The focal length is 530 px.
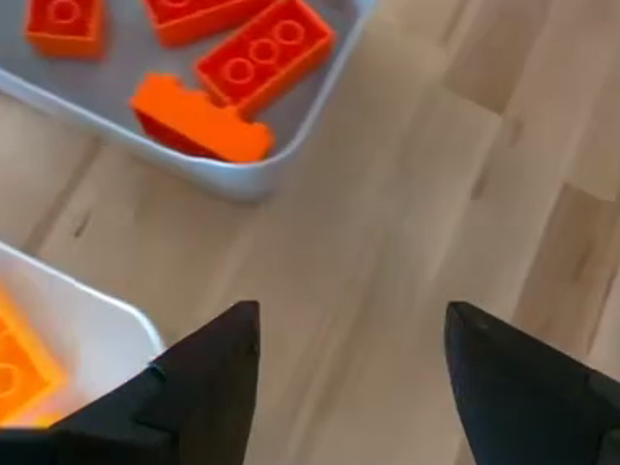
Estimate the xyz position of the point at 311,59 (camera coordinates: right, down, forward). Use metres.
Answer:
(0.001, -0.086, 0.262)

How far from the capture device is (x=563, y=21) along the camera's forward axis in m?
0.303

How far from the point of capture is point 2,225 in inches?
9.97

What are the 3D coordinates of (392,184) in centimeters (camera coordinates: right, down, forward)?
(4.3, -2.5, 27.4)

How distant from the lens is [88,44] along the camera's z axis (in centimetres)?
25.5

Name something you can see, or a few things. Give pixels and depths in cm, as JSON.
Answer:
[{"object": "white bin", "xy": [78, 317], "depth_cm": 24.4}]

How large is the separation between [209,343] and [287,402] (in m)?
0.176

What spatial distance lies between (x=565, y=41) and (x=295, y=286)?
20.9 cm

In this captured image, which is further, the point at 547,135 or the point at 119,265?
the point at 547,135

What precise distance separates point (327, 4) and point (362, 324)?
0.172 meters

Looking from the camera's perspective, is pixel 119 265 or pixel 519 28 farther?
pixel 519 28

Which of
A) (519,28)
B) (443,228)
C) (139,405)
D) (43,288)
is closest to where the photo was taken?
(139,405)

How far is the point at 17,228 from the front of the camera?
25.4cm

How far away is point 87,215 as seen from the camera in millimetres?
258

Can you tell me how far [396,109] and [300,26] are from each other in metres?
0.066

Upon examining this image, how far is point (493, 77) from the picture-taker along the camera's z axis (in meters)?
0.291

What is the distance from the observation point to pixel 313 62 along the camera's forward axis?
0.876ft

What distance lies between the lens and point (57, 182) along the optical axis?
260 mm
